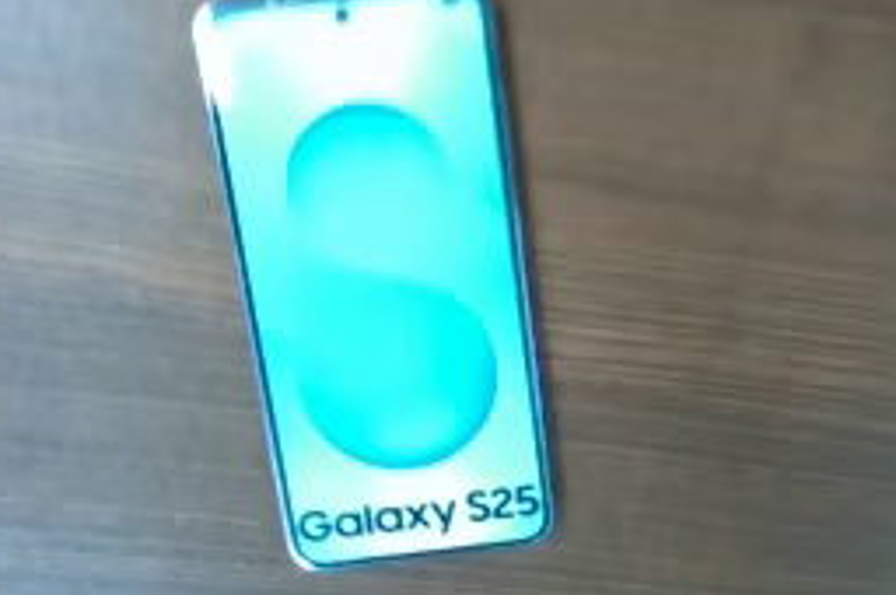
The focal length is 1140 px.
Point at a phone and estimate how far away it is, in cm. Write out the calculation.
Position in the image: (351, 75)
Edges: (243, 287), (521, 252)
Apparent size = sqrt((521 - 243)^2 + (287 - 252)^2) = 280 px
Real size ≈ 7.0 cm
Depth = focal length * real size / apparent size = 1140 * 7.0 / 280 = 28.5 cm
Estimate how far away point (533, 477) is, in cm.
30.0
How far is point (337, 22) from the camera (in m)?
0.27
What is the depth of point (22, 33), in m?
0.27
